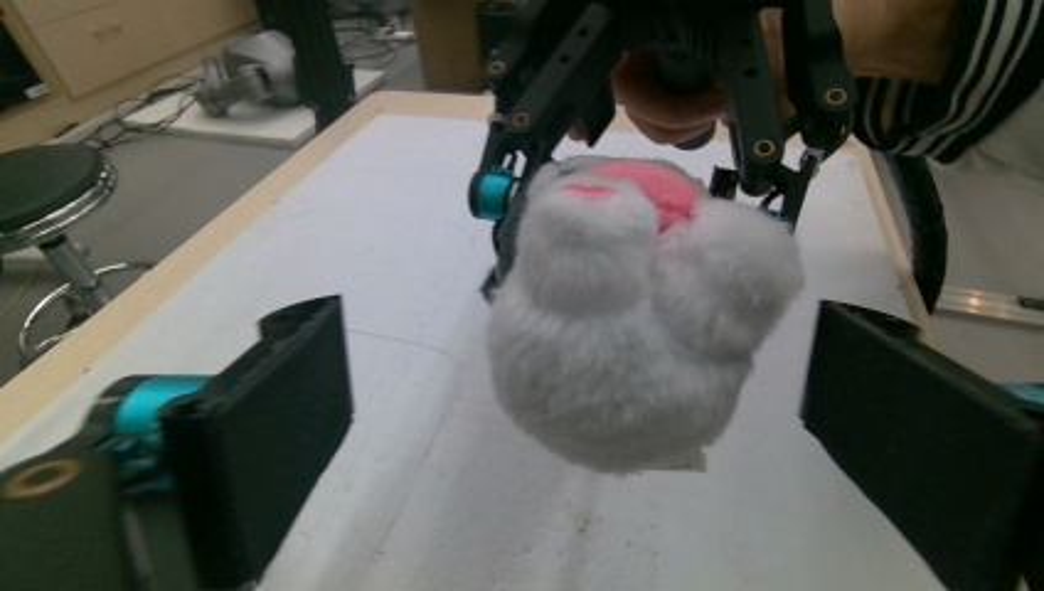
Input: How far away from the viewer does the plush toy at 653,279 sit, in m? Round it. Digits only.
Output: 0.09
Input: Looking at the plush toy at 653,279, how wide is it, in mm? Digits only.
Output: 43
